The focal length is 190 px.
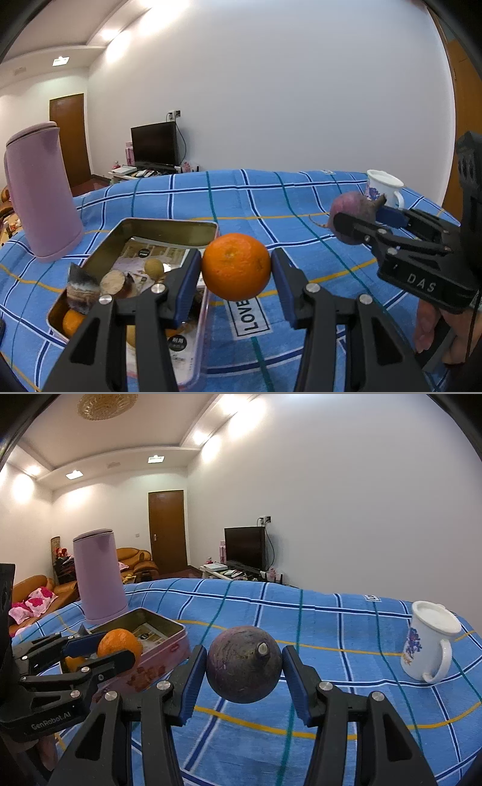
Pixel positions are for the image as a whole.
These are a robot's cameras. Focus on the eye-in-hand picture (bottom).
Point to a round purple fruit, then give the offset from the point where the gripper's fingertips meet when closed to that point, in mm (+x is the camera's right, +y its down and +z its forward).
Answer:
[244,663], offset (0, -3, -32)

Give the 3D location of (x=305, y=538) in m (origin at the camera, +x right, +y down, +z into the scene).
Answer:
(0.523, -0.524, 1.433)

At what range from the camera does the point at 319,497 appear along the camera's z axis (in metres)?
1.188

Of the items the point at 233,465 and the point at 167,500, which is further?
the point at 167,500

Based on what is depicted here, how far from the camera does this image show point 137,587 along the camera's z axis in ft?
1.625

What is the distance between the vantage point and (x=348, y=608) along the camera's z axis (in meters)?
0.302

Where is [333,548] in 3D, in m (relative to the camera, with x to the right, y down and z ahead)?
(0.673, -0.398, 1.224)

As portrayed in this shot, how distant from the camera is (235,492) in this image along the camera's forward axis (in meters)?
2.116

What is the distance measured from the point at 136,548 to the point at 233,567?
281.1 centimetres

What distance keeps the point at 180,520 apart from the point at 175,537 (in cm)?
44.2

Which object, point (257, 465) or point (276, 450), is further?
point (257, 465)

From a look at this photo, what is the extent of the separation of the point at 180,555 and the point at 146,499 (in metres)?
1.680

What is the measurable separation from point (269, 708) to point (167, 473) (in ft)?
16.148

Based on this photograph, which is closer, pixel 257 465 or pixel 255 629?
pixel 255 629

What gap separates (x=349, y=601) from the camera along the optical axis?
1.024 feet

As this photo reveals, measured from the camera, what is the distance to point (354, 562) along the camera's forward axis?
3.632 feet

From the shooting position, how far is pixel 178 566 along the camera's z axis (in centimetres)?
429.6

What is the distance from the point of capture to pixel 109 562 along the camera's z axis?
14.16 inches
